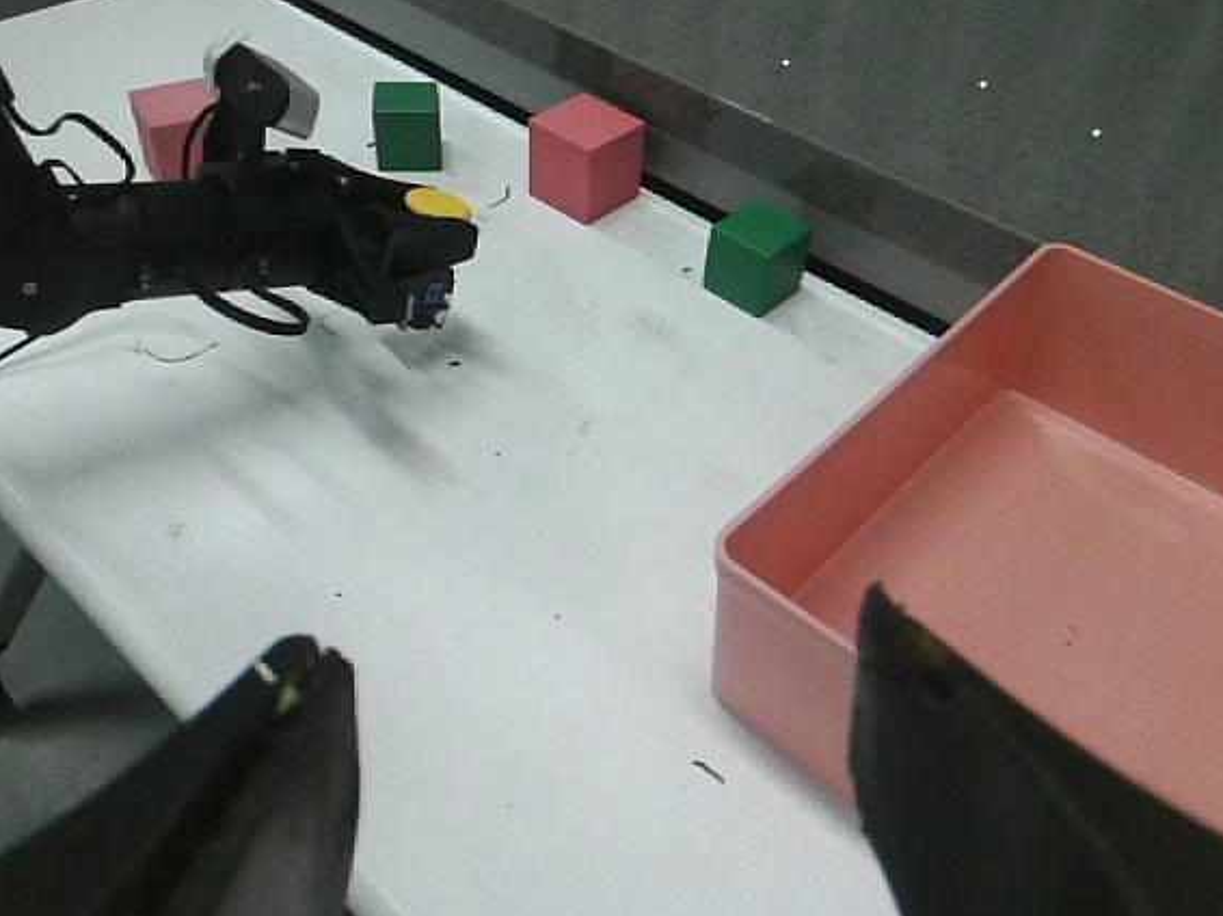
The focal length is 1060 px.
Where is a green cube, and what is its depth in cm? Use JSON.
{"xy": [759, 245], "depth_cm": 67.1}
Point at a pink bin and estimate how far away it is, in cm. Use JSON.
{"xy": [1055, 491], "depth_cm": 58.6}
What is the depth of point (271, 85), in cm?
51.1
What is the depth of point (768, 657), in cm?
43.2
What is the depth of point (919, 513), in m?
0.570
